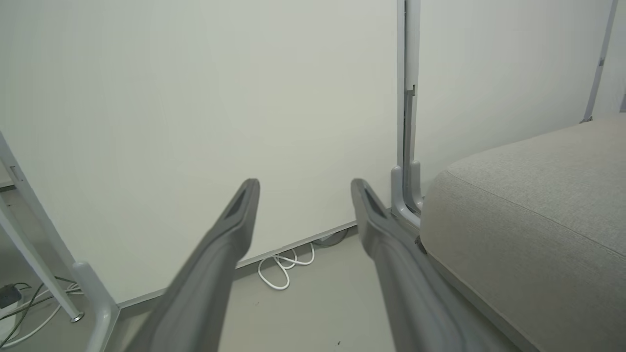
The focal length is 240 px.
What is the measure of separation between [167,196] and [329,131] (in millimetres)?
467

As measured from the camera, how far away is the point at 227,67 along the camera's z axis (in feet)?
1.804

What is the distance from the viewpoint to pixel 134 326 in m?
0.641

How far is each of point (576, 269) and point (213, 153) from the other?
71.0 centimetres

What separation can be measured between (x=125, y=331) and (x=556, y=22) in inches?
71.72

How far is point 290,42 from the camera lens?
579 mm

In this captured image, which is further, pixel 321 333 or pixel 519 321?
pixel 321 333

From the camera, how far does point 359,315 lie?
0.610 meters

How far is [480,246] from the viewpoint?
1.496 feet

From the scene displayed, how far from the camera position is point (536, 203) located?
38.5 centimetres

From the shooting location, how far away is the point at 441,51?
73.6 centimetres

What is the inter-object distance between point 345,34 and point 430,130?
44.5cm

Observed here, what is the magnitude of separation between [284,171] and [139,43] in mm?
441

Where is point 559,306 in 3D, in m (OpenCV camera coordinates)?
(0.366, 0.204, 0.333)

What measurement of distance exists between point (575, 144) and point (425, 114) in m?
0.384

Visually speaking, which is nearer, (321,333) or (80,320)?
(321,333)

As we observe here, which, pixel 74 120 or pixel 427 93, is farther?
pixel 427 93

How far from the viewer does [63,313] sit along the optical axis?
0.731 meters

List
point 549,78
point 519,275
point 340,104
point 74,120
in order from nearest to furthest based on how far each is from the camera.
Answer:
point 519,275
point 74,120
point 340,104
point 549,78

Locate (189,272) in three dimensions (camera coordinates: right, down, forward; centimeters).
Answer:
(-3.4, 2.8, 6.4)

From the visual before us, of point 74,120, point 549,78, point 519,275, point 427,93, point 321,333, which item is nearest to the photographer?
point 519,275

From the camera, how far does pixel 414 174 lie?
0.870m

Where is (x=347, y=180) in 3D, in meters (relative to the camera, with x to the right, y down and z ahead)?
(0.113, 0.034, 0.779)
